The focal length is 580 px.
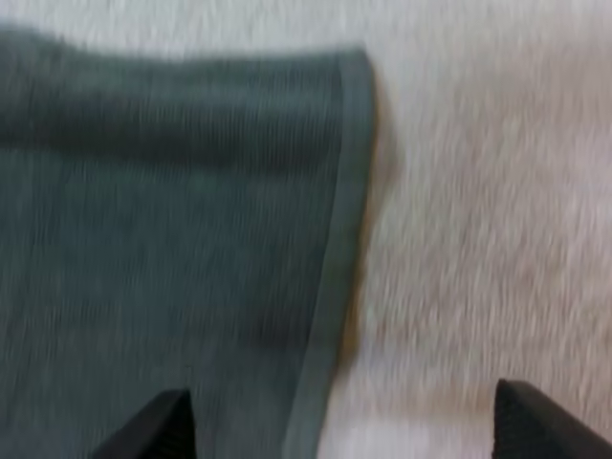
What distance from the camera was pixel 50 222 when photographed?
0.897 ft

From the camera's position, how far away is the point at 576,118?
258 millimetres

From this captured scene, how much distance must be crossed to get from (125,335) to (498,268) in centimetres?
16.7

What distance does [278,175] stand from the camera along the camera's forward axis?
0.869 feet

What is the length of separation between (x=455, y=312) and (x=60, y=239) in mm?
182

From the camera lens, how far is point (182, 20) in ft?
0.927

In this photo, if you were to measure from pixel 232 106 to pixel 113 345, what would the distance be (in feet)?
0.399

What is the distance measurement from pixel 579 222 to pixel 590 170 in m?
0.023

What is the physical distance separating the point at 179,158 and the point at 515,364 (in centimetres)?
17.5

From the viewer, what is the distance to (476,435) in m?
0.244

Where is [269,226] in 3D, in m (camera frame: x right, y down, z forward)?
(-0.020, -0.006, 0.264)

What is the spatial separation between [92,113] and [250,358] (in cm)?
13.8

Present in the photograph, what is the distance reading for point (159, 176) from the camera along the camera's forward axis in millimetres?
272

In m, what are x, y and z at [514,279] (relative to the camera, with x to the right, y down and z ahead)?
(0.087, 0.018, 0.251)

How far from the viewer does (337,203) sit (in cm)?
26.3

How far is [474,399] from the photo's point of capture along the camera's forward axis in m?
0.246

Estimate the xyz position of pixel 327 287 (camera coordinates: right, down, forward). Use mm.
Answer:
(6, 22, 257)

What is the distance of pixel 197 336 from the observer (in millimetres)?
259
